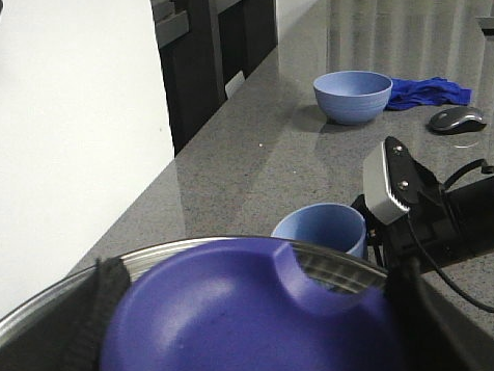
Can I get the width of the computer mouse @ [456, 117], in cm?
Close to 4.8 cm.
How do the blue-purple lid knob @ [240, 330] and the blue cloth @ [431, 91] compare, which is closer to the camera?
The blue-purple lid knob is closest.
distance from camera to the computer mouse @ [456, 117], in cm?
Around 87.6 cm.
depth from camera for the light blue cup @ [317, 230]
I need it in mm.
484 mm from the camera.
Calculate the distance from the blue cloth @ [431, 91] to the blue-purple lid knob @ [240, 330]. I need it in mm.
roughly 990 mm
